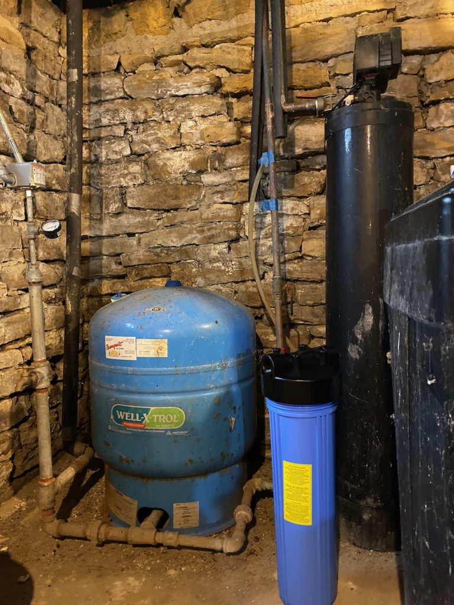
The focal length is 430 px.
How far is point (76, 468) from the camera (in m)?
1.938
